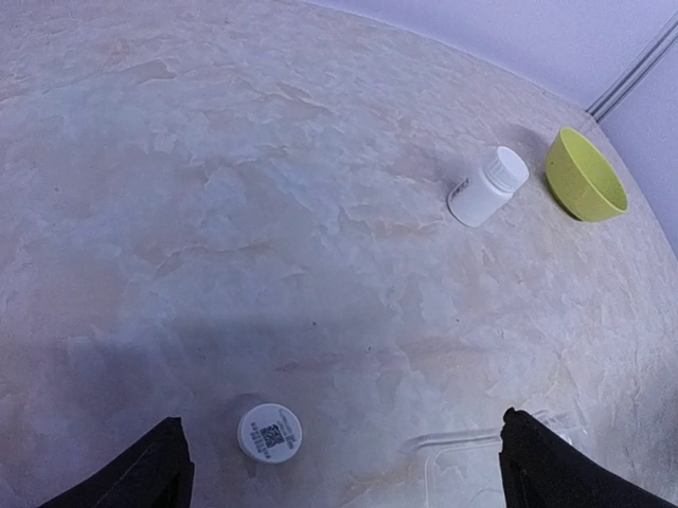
If the two objects switched spots, which would shift right in the camera's view, the round white bottle cap at (x=269, y=431) or the small white cap at (x=504, y=169)?
Options: the small white cap | the round white bottle cap
the round white bottle cap

If a robot cleared objects in order of distance from the camera, farthest first, would the small white cap at (x=504, y=169) be cleared before the round white bottle cap at (x=269, y=431)?
Options: no | yes
yes

In the camera's view, which way, left or right, should the small white cap at (x=504, y=169) be pushed to move it toward the gripper?
Options: right | left
left

Suppose a radar at the camera lens pinged once. Would the echo off the small white cap at (x=504, y=169) arrive after the echo off the round white bottle cap at (x=269, y=431)?
Options: yes | no
yes

Cropping in from just one edge, from which edge, top or bottom, would the small white cap at (x=504, y=169) survive longer than the round white bottle cap at (x=269, y=431)?
Options: bottom | top
bottom

